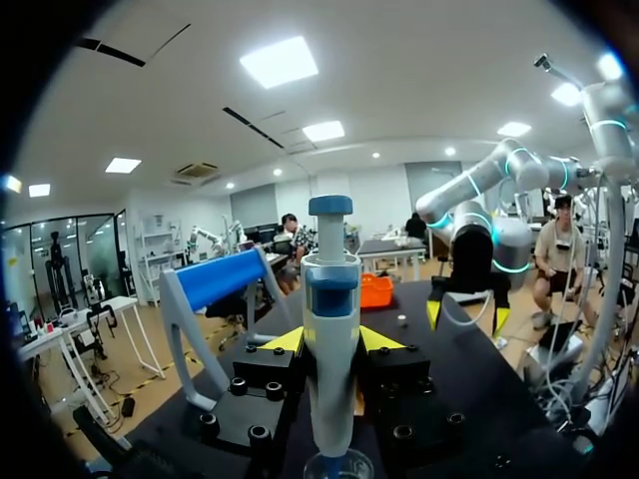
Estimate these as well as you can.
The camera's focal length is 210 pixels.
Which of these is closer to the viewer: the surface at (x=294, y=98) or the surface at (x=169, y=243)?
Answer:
the surface at (x=294, y=98)
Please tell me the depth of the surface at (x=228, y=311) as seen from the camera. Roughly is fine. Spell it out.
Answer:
one hundred sixty-six centimetres
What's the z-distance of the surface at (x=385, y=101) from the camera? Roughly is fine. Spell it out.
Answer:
two hundred twenty-six centimetres
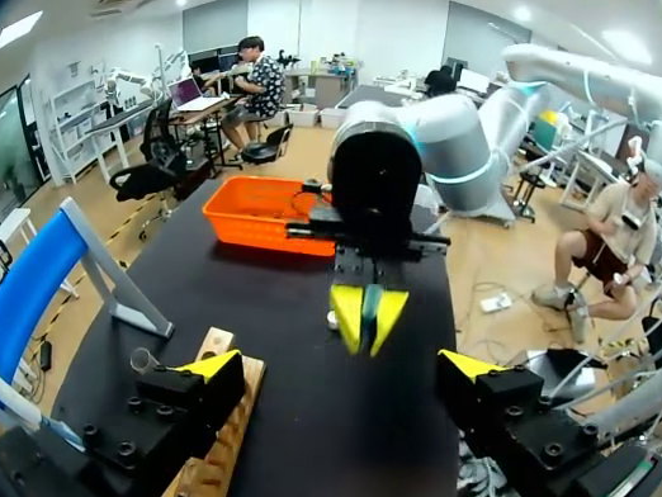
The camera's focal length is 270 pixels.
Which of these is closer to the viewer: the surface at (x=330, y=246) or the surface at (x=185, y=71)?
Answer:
the surface at (x=330, y=246)
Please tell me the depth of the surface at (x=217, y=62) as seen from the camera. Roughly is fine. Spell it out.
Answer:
four hundred twenty-four centimetres
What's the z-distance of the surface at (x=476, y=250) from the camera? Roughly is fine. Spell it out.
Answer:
one hundred seventy-six centimetres
